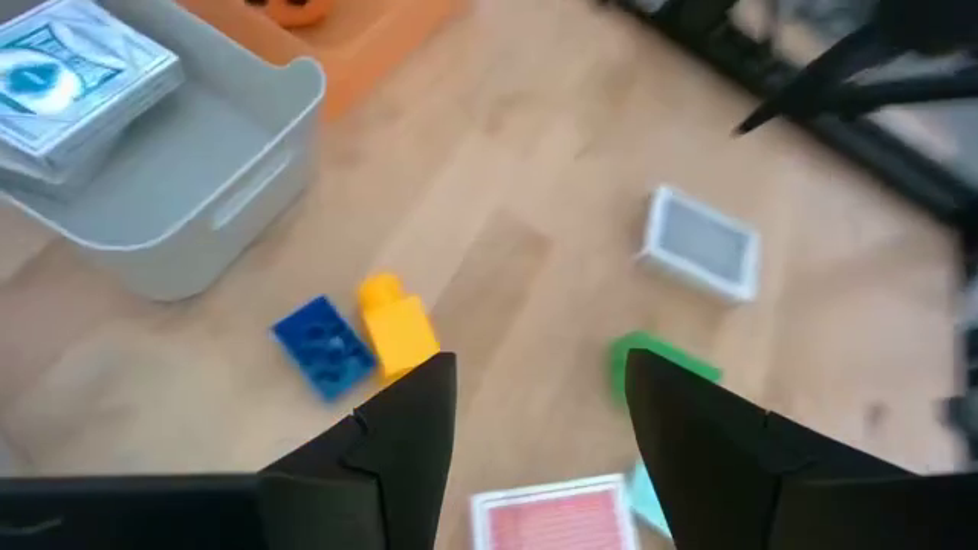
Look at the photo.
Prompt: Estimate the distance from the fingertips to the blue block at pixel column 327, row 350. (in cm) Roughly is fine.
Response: 18 cm

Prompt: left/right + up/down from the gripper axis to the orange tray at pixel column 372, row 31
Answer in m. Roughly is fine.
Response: 0.08 m left, 0.09 m up

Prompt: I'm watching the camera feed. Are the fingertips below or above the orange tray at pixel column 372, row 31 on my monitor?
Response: below

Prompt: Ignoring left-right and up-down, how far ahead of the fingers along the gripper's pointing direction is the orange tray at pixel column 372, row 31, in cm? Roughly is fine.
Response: 23 cm

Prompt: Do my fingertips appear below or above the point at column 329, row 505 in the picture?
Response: above

